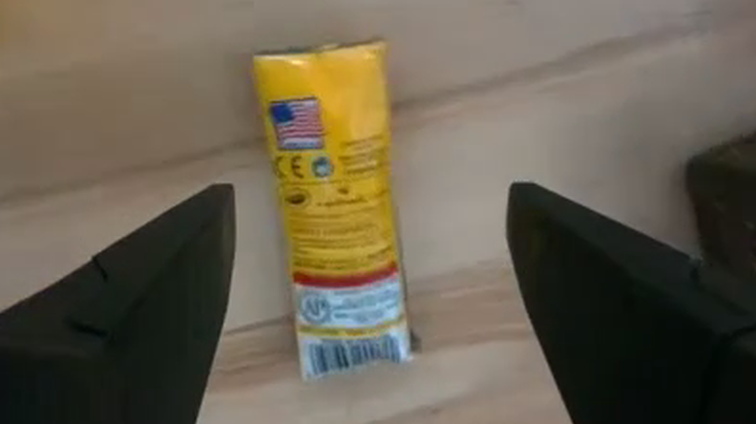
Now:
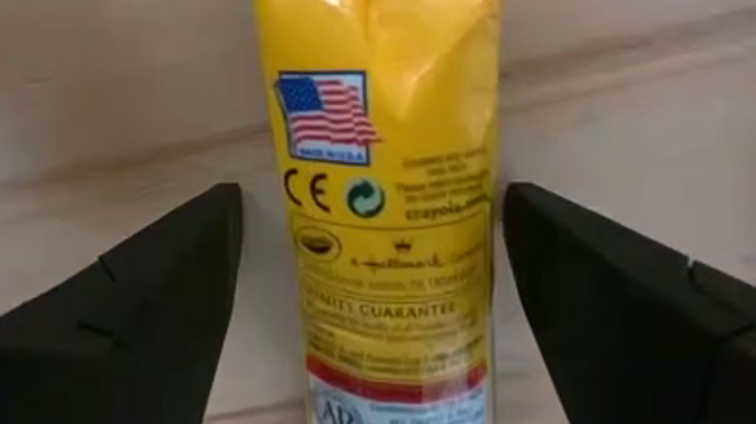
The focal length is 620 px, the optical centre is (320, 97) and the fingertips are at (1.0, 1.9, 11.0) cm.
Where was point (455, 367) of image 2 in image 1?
[379, 263]
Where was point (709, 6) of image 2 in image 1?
[501, 67]
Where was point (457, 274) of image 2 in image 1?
[374, 205]
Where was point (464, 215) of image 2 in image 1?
[376, 172]
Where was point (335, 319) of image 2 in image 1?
[309, 242]
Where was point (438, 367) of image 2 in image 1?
[369, 263]
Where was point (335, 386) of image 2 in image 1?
[311, 286]
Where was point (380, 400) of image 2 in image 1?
[339, 287]
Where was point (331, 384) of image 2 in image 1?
[309, 286]
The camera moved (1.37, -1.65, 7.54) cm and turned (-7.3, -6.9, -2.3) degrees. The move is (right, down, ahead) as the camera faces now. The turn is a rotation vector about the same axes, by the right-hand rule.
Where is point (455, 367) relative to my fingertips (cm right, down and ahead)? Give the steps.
Match in image 1: (379, 263)
Lens distortion: small
Without the rotation = (379, 263) rotated by (7.3, 6.9, 2.3) degrees = (448, 187)
Disparity in y = 187 - 367 = -180 px
Pixels from centre = 187 - 97 = 90 px
Depth = (focal length * move down - pixels from centre * move ahead) / disparity = (620 * (-1.65) - 90 * 7.54) / (-180) = (-1023 - 678.6) / (-180) = -1701.6 / (-180) = 9.5 cm
Right of the camera = (x - centre x) * depth / focal length = (455 - 320) * 9.5 / 620 = 2.1 cm
Down from the camera = (y - centre y) * depth / focal length = (367 - 97) * 9.5 / 620 = 4.1 cm
From the fingertips = (right, down, depth) - fingertips = (2.1, 4.1, 9.5) - (1.0, 1.9, 11.0) = (1.1, 2.2, -1.5) cm
Between the fingers? maybe
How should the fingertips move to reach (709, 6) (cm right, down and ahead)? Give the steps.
Match in image 1: (501, 67)
Lens distortion: small
Without the rotation = (501, 67) rotated by (7.3, 6.9, 2.3) degrees = (592, -7)
Disparity in x = 592 - 709 = -117 px
Pixels from centre = 592 - 320 = 272 px
Depth = (focal length * move right - pixels from centre * move ahead) / disparity = (620 * 1.37 - 272 * 7.54) / (-117) = (849.4 - 2050.88) / (-117) = -1201.48 / (-117) = 10.3 cm
Right of the camera = (x - centre x) * depth / focal length = (709 - 320) * 10.3 / 620 = 6.5 cm
Down from the camera = (y - centre y) * depth / focal length = (6 - 97) * 10.3 / 620 = -1.5 cm
From the fingertips = (right, down, depth) - fingertips = (6.5, -1.5, 10.3) - (1.0, 1.9, 11.0) = (5.5, -3.4, -0.7) cm
Between the fingers? no
